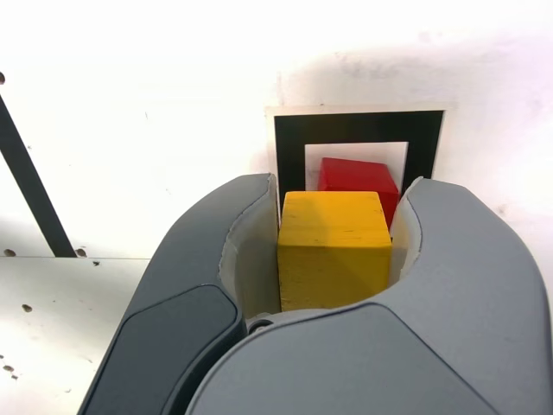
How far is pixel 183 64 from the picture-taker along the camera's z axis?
0.626 feet

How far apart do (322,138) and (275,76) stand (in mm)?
46

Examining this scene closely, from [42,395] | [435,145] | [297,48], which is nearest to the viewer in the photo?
[297,48]

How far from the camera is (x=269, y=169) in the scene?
21.9 cm

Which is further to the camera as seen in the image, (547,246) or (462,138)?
(547,246)

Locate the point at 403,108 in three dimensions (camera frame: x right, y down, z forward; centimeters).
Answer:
(7.5, -5.7, 19.2)

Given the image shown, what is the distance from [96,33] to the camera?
0.612ft

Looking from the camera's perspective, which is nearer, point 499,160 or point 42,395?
point 499,160

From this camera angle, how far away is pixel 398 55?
179 millimetres

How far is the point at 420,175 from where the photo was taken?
0.212 m

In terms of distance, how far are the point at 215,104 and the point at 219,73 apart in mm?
18

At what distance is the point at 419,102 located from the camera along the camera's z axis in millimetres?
190

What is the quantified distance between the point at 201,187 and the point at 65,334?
231 millimetres

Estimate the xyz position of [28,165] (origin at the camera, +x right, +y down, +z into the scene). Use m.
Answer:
(-0.172, -0.030, 0.234)

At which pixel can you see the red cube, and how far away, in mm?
(359,180), 186 mm

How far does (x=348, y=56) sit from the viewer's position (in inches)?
7.14

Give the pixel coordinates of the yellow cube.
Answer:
[333,249]

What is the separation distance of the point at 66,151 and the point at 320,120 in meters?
0.170

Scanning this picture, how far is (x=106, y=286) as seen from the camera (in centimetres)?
28.9
